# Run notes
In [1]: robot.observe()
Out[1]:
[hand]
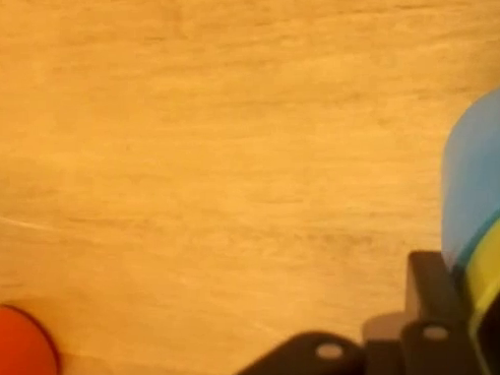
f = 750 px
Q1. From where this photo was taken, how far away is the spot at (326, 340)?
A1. The camera is 12.0 centimetres from the spot at (326, 340).

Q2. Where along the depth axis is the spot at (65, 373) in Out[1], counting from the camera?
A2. Its depth is about 39.8 centimetres.

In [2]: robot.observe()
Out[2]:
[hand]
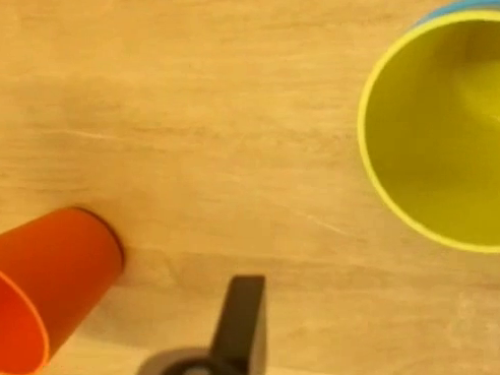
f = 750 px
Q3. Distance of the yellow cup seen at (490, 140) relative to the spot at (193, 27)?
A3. Approximately 15.7 centimetres.

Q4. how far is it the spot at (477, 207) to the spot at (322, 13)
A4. The distance is about 12.8 centimetres.

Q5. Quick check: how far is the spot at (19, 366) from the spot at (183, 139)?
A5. Close to 15.5 centimetres.

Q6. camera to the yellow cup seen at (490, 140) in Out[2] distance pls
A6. Around 29.2 centimetres.

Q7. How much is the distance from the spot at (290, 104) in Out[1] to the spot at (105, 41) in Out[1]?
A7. 8.4 centimetres

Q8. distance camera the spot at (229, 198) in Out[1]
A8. Maybe 30.8 centimetres.

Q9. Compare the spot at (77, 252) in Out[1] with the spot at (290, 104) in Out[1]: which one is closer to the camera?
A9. The spot at (290, 104) in Out[1], by the look of it.

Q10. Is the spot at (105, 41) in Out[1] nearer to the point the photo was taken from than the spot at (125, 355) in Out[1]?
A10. Yes

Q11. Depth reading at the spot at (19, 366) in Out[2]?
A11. 42.1 centimetres.

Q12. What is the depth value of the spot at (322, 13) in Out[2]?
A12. The spot at (322, 13) in Out[2] sits about 33.6 centimetres away.

